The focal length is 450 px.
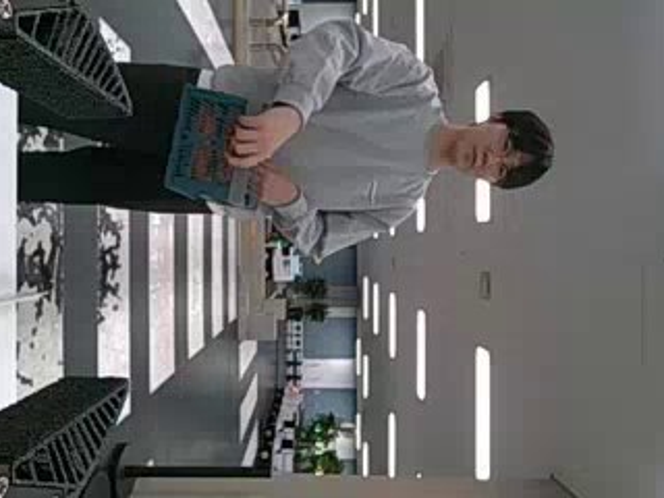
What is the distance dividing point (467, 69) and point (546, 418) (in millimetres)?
3402

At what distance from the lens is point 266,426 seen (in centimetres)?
1002.2

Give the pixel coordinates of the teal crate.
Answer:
[202,146]

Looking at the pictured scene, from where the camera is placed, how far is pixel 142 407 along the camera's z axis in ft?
9.57

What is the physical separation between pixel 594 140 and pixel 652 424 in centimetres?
149.4

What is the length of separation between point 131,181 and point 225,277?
4344 millimetres

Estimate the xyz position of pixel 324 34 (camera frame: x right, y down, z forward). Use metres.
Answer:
(-0.022, -0.575, 1.197)

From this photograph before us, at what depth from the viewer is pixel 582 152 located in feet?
9.00

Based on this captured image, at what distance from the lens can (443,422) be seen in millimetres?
5484

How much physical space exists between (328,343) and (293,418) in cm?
375.4

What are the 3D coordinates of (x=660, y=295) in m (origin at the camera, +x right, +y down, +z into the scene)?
(1.474, 0.210, 2.125)

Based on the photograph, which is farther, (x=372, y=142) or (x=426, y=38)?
(x=426, y=38)

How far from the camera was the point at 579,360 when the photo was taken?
107.75 inches

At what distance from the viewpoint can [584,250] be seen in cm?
271.6

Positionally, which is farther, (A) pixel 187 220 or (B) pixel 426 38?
(B) pixel 426 38

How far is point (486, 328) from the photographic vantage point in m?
4.16

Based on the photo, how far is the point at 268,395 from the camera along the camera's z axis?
428.50 inches

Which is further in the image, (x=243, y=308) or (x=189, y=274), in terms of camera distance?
(x=243, y=308)
